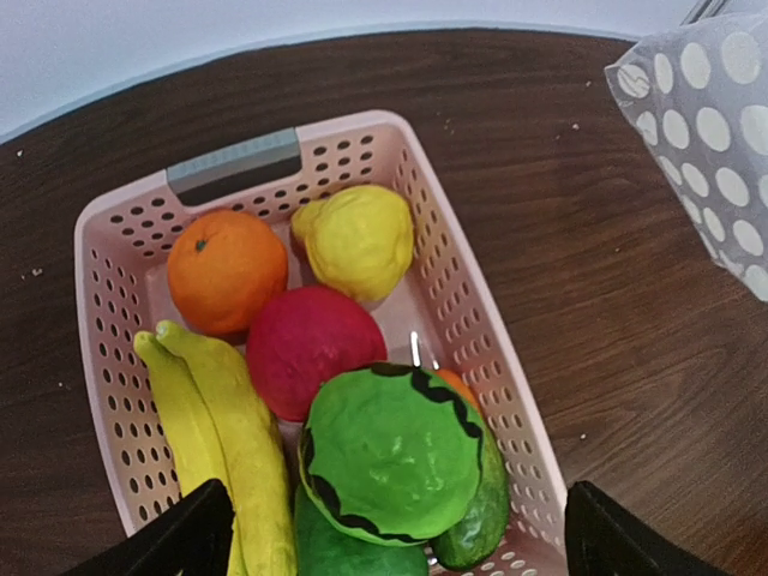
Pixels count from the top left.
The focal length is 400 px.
Query: Suppose the image is a map with north at the bottom. Is the yellow lemon north of the red ball? Return JSON.
Result: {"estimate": "no"}
Query: Measuring sideways from the pink lattice basket at (106, 360), which edge of the frame, right or left, could a ruler reach only in the longest distance? Return JSON.
Result: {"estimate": "right"}
Query: Is it false that the yellow lemon is closer to the camera than the black zigzag? Return JSON.
Result: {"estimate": "yes"}
Query: Which direction in the picture, right or left, would the red ball travel if it were pushed directly away from the gripper? Return JSON.
Result: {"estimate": "left"}
